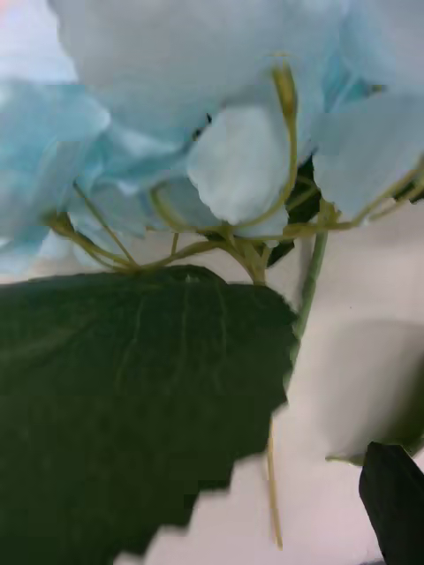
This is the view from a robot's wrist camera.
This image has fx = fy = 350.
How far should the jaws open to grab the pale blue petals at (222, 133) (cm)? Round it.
2 cm.
